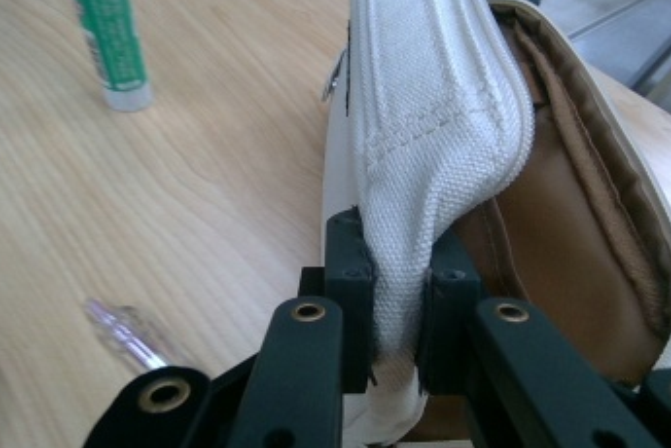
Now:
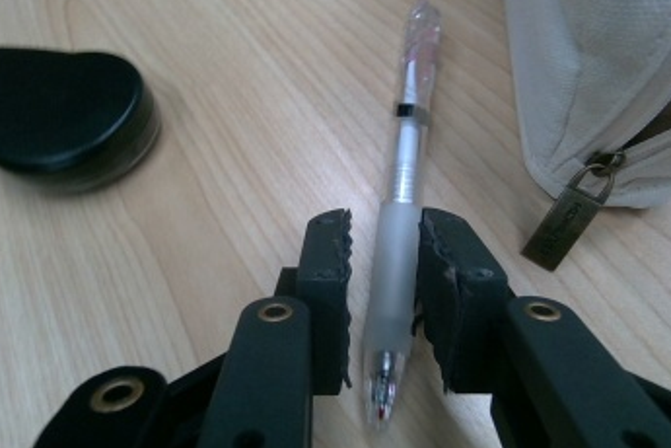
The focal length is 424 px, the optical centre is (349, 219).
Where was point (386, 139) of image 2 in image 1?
hidden
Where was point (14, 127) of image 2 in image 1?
out of view
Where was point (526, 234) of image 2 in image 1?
out of view
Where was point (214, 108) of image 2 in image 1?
[33, 374]
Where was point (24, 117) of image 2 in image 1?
out of view
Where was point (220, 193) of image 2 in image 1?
out of view
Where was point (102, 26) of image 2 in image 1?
out of view
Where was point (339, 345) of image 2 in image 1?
on the gripper
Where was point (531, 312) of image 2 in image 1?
on the gripper
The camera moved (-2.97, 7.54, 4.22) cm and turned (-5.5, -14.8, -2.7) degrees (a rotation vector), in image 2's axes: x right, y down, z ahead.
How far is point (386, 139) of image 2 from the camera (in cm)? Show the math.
Match in image 1: hidden, so can't triangulate
Depth by eye ≈ 13.7 cm
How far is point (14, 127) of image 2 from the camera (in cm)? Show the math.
Match in image 1: out of view, so can't triangulate
Depth by eye ≈ 12.1 cm
